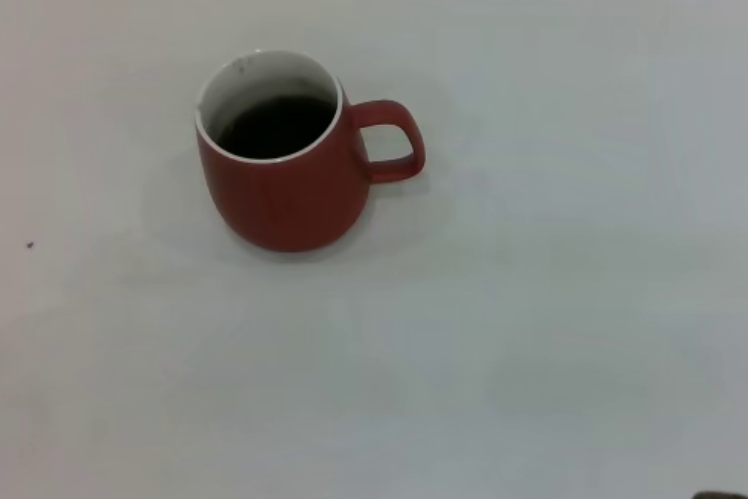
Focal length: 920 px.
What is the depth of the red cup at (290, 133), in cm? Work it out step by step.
True size ~ 11.3 cm
Edge pixels: (233, 63), (357, 216)
Size in the image = sqrt((357 - 233)**2 + (216 - 63)**2) = 197 px
Distance = focal length * true size / size in the image = 920 * 11.3 / 197 = 52.8 cm
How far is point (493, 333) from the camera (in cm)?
55.1
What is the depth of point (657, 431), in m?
0.521
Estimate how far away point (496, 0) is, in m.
0.693
